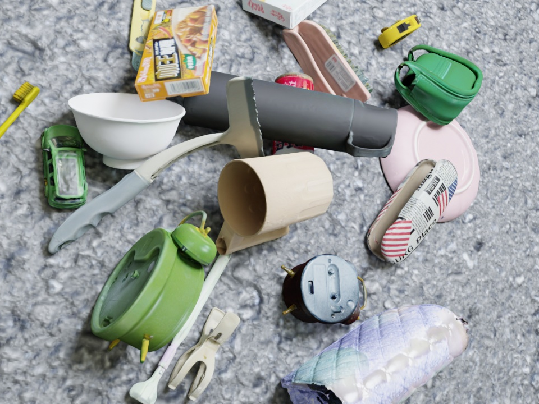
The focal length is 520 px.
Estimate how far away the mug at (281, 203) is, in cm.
58.4
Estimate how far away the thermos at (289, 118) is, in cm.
59.6
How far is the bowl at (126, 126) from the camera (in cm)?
55.0
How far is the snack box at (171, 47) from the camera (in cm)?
58.7
